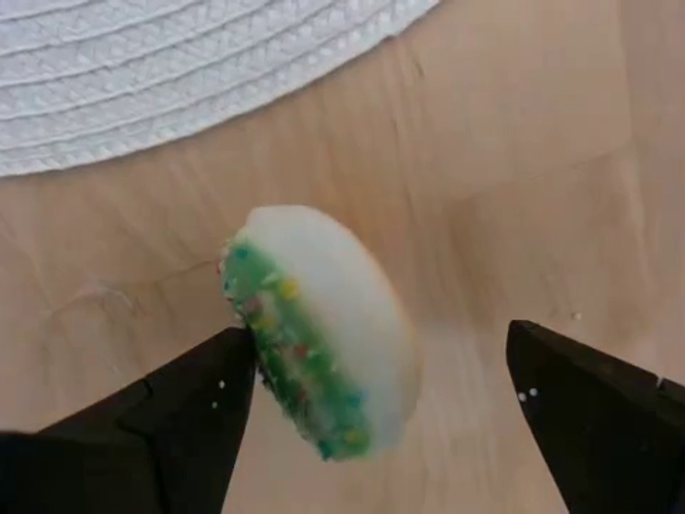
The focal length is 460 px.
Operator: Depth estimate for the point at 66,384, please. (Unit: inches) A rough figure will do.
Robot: 4
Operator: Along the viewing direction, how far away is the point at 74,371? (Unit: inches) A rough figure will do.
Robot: 4
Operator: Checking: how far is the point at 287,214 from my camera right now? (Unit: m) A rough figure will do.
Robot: 0.10
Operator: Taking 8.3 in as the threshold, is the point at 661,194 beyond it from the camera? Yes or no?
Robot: No.
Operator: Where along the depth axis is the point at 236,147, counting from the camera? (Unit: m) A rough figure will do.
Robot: 0.10
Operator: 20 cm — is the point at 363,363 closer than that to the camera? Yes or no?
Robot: Yes.
